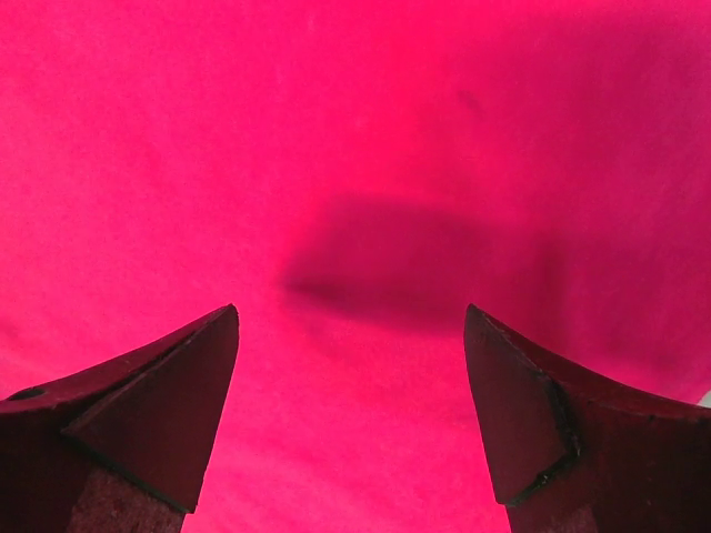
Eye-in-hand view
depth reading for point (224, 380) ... 134 mm.
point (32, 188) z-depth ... 171 mm.
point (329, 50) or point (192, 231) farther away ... Point (192, 231).
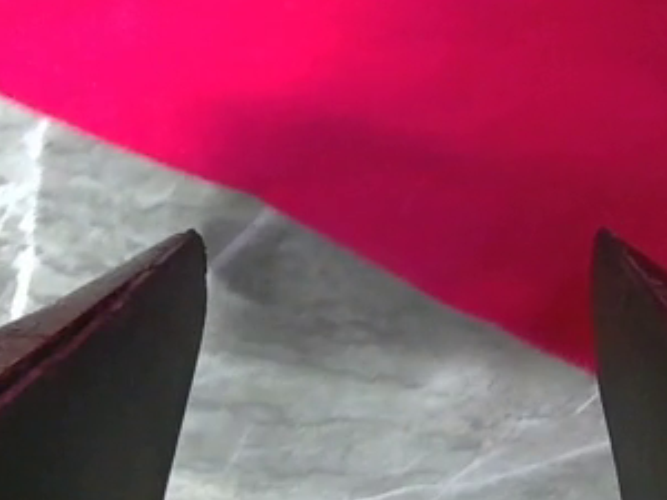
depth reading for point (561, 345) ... 170 mm.
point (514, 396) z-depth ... 178 mm.
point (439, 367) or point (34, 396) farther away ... Point (439, 367).
